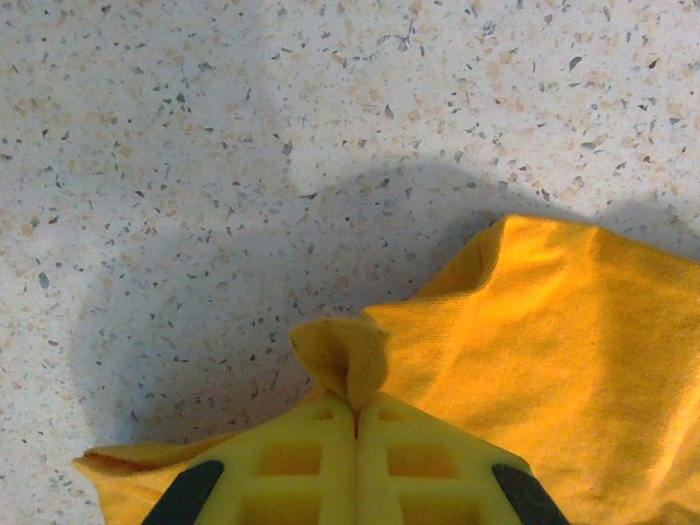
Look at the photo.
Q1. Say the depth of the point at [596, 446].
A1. The depth is 14.5cm.

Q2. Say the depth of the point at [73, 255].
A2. The depth is 14.3cm.

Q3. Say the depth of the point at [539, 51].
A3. The depth is 12.8cm.

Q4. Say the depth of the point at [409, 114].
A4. The depth is 13.2cm.

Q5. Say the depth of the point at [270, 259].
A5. The depth is 14.1cm.

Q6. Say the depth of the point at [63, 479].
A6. The depth is 15.7cm.

